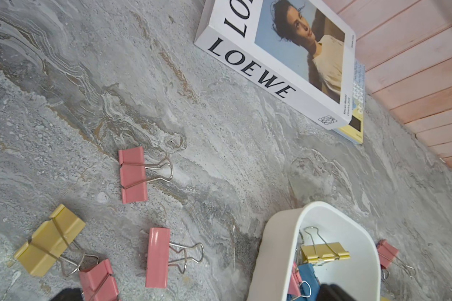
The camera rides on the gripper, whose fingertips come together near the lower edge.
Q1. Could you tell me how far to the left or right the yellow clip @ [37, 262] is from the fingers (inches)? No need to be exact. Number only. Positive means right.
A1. -5

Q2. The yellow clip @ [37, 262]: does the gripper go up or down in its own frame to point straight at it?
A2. down

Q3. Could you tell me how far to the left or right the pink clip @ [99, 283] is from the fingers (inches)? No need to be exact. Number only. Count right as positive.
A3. -3

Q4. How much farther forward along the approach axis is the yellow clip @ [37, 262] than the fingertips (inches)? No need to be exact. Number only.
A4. 3

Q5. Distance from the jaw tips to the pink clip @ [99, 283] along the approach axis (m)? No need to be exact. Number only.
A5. 0.08

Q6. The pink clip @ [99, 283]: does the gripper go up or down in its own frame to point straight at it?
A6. down

